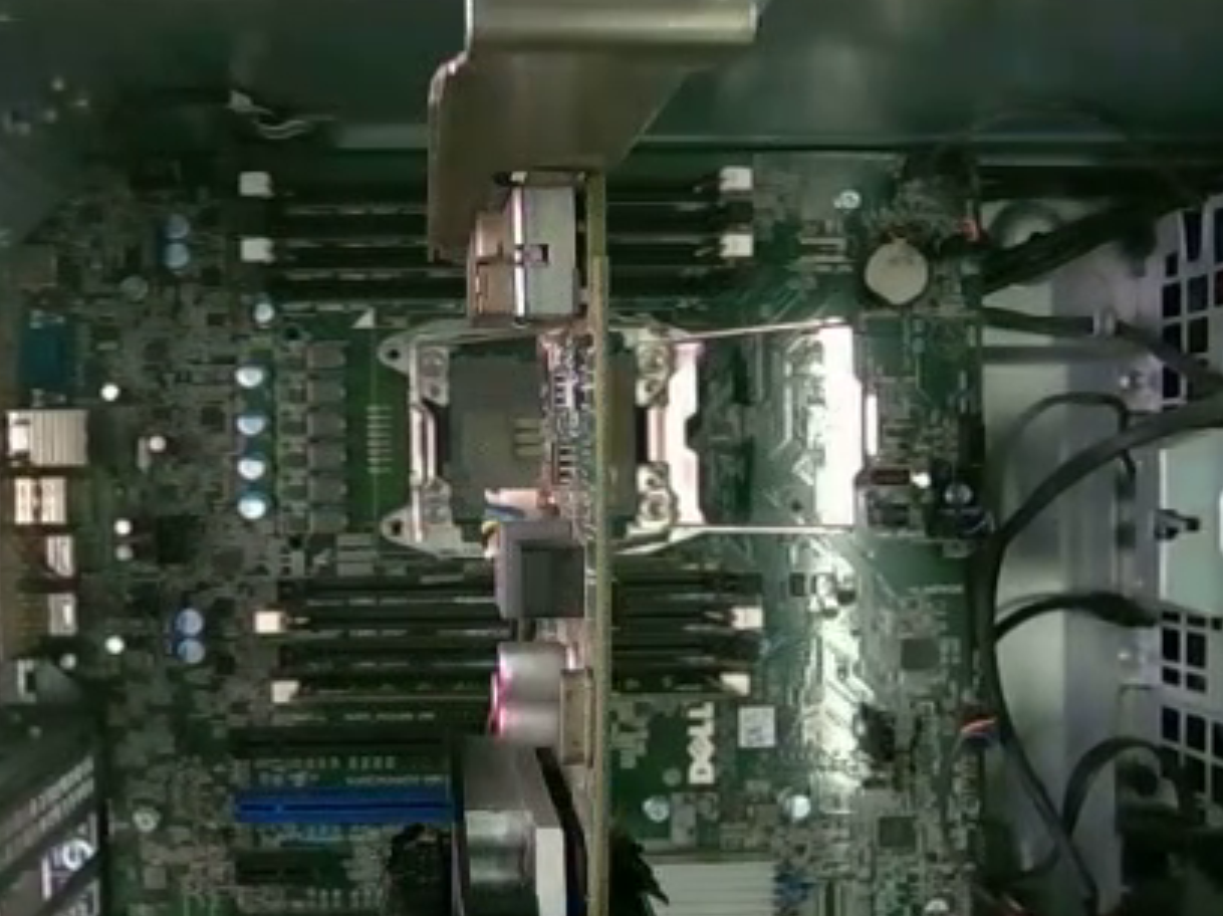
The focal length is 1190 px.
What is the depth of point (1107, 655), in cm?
39.7
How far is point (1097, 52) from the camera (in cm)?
28.0
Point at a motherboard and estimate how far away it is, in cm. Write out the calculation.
Pixel: (272, 447)
Edge pixels: (10, 562), (962, 585)
Size in pixels = √((962 - 10)² + (585 - 562)²) = 952 px
Physical size ≈ 30.0 cm
Distance from the camera = focal length · physical size / size in pixels = 1190 · 30.0 / 952 = 37.5 cm
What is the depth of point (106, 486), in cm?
37.8
